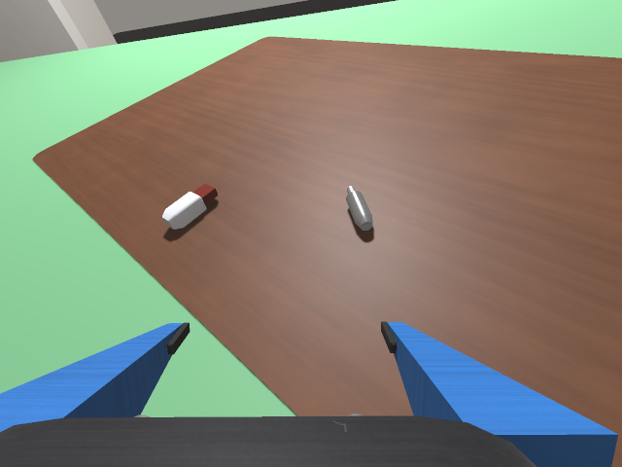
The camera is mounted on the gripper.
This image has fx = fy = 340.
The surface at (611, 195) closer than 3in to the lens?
No

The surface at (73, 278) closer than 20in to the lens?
Yes

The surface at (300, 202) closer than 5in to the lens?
No

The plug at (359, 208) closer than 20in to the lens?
Yes

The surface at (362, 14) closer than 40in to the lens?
Yes

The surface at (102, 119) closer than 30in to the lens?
Yes

